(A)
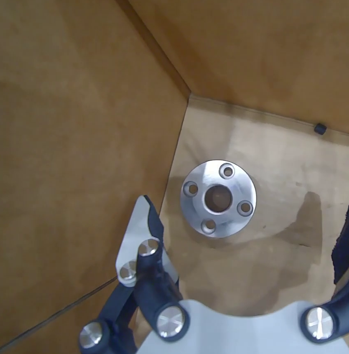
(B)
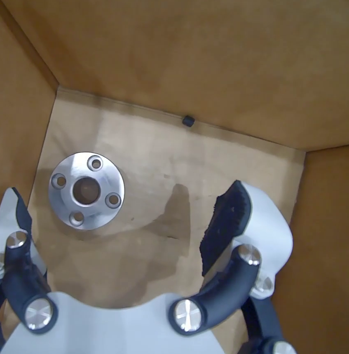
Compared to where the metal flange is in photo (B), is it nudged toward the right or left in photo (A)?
right
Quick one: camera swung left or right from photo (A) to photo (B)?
right
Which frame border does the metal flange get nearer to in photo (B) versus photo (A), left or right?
left
